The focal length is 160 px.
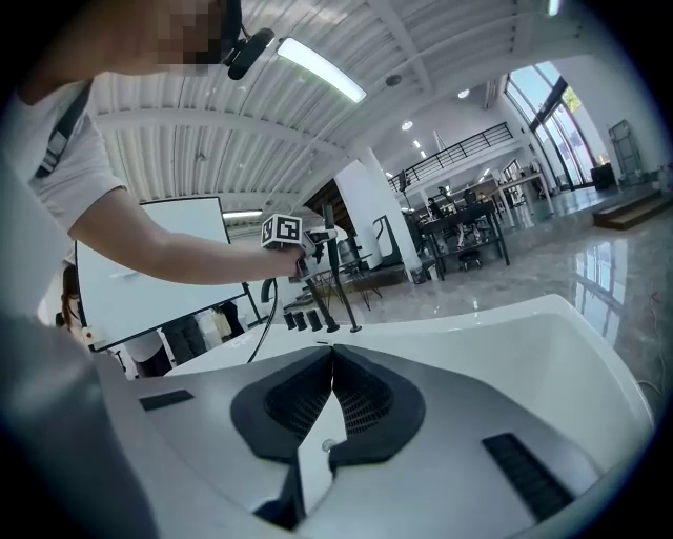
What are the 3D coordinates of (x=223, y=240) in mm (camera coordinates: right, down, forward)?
(-914, -214, 1174)

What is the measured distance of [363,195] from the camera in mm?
3648

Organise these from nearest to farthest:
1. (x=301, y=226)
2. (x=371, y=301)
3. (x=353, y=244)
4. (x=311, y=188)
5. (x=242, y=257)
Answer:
(x=242, y=257) → (x=301, y=226) → (x=371, y=301) → (x=311, y=188) → (x=353, y=244)

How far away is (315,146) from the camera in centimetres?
236.4

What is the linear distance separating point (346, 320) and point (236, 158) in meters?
3.071

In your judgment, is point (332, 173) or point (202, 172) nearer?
point (202, 172)

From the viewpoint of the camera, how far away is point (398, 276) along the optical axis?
2918mm

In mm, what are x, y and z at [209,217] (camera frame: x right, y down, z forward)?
(-1039, -412, 1122)

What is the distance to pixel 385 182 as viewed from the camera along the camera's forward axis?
267.1 cm

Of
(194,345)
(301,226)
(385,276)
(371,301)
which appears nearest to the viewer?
(301,226)

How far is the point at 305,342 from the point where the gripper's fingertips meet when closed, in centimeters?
60.4

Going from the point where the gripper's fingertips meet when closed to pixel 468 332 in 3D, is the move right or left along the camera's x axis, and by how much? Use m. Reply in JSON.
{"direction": "right", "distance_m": 0.313}

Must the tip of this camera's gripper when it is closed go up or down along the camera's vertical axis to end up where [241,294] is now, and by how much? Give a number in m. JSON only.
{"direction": "down", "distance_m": 0.175}

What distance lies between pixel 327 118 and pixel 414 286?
9.975ft

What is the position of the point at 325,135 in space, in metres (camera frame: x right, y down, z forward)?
(-0.139, -2.314, 2.364)

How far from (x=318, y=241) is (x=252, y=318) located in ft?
14.447

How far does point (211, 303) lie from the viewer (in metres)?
1.002

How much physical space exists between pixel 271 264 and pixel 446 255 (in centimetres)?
252.2

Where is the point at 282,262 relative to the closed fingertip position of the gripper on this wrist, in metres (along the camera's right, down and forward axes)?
(-0.109, -0.061, 0.248)

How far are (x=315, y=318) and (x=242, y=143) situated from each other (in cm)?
268.6

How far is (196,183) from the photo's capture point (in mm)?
2079

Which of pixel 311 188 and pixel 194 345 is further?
pixel 311 188

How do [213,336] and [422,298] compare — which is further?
[213,336]

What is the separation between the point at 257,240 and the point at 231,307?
3.113 metres

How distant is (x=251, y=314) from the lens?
395.6cm

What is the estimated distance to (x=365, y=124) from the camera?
233.3 centimetres

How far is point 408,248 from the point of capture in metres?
2.640
